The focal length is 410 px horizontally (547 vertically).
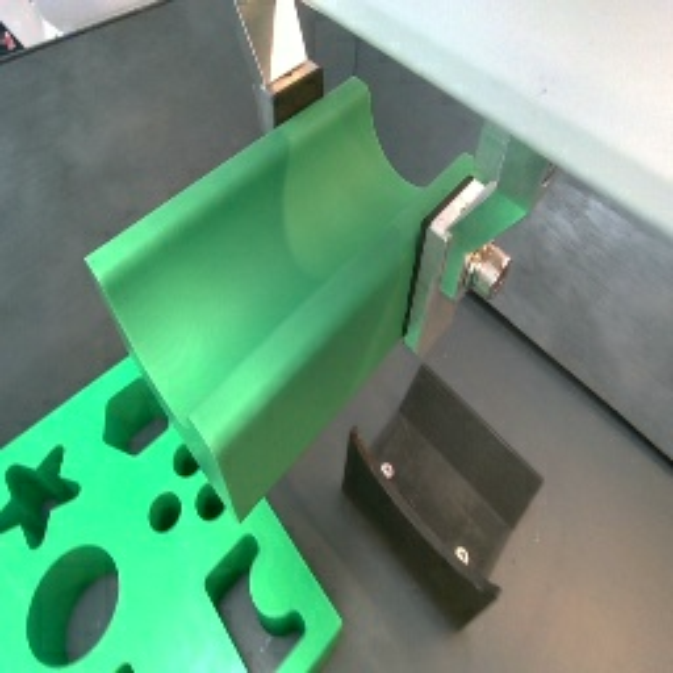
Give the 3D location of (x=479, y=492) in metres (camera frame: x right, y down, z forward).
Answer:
(0.127, 0.096, 0.344)

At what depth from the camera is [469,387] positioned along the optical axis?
15.84 inches

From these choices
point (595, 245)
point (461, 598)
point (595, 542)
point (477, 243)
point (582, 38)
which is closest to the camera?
point (582, 38)

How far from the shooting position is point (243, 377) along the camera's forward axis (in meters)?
0.097

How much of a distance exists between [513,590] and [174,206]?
12.70 inches

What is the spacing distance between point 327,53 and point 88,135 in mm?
284

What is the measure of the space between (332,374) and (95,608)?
0.922ft

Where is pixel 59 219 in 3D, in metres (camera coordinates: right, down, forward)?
(-0.235, -0.079, 0.356)

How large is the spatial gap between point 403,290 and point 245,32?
8.3cm

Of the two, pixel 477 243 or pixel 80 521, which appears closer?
pixel 477 243

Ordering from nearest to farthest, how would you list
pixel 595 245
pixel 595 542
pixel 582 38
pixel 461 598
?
1. pixel 582 38
2. pixel 461 598
3. pixel 595 542
4. pixel 595 245

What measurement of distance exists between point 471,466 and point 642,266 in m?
0.220

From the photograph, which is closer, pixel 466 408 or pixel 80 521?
pixel 80 521

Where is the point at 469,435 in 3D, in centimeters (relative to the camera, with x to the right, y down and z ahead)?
(11.9, 6.1, 34.7)

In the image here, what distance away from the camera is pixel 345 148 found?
154 millimetres

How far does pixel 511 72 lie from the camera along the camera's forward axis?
66mm

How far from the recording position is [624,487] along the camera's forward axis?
0.361m

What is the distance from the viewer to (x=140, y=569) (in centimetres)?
26.4

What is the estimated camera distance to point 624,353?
1.264ft

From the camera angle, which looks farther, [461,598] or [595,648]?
[595,648]

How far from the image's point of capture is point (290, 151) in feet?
0.461

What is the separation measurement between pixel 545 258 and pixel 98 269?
0.421 m

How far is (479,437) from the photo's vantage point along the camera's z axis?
343 millimetres
